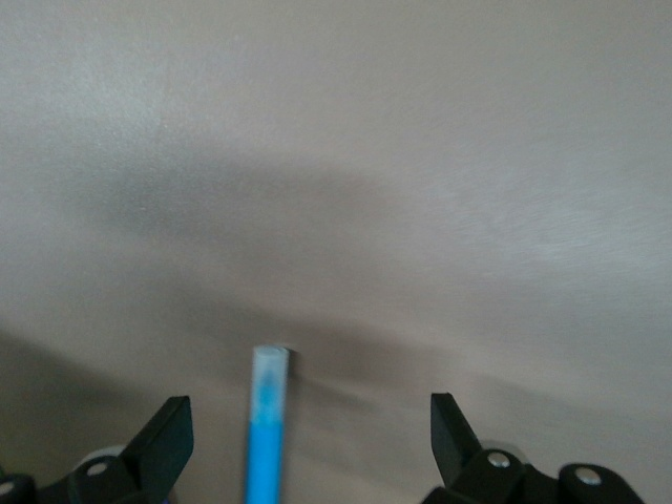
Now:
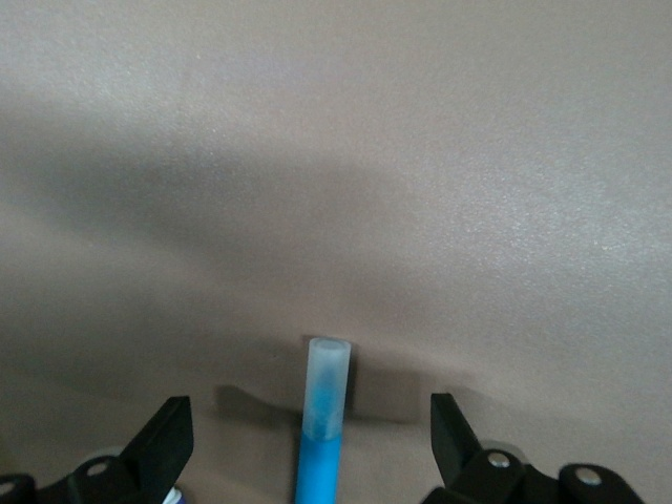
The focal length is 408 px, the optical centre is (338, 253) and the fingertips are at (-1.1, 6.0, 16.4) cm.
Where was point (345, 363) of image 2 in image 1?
[284, 366]
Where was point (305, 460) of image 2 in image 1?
[251, 447]
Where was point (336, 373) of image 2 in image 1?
[276, 374]
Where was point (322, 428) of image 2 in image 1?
[264, 418]
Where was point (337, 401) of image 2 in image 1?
[277, 396]
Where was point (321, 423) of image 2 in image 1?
[264, 414]
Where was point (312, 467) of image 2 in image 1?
[257, 455]
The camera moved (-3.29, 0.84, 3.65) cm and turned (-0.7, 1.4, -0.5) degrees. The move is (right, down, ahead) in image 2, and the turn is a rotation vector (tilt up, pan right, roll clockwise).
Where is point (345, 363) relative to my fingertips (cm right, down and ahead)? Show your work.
Same point in image 1: (284, 366)
Lens distortion: small
Corrected for the turn = (284, 366) rotated by (0.7, -1.4, 0.5) degrees = (273, 361)
Shift in x = 273 − 345 = -72 px
Pixels from centre = 273 − 338 = -65 px
Depth = (focal length × move right − pixels from centre × move ahead) / shift = (408 × (-3.29) − (-65) × 3.65) / (-72) = (-1342.32 − (-237.25)) / (-72) = -1105.07 / (-72) = 15.3 cm
Right of the camera = (x − centre x) × depth / focal length = (345 − 338) × 15.3 / 408 = 0.3 cm
Down from the camera = (y − centre y) × depth / focal length = (363 − 253) × 15.3 / 408 = 4.1 cm
From the fingertips = (right, down, depth) − fingertips = (0.3, 4.1, 15.3) − (-1.1, 6.0, 16.4) = (1.4, -1.9, -1.1) cm
Is that point where the fingertips would close? no
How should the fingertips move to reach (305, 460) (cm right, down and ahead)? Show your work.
Same point in image 1: (251, 447)
Lens distortion: small
Corrected for the turn = (251, 447) rotated by (0.7, -1.4, 0.5) degrees = (239, 441)
Shift in x = 239 − 305 = -66 px
Pixels from centre = 239 − 338 = -99 px
Depth = (focal length × move right − pixels from centre × move ahead) / shift = (408 × (-3.29) − (-99) × 3.65) / (-66) = (-1342.32 − (-361.35)) / (-66) = -980.97 / (-66) = 14.9 cm
Right of the camera = (x − centre x) × depth / focal length = (305 − 338) × 14.9 / 408 = -1.2 cm
Down from the camera = (y − centre y) × depth / focal length = (460 − 253) × 14.9 / 408 = 7.6 cm
From the fingertips = (right, down, depth) − fingertips = (-1.2, 7.6, 14.9) − (-1.1, 6.0, 16.4) = (-0.1, 1.6, -1.5) cm
Is that point where the fingertips would close? maybe
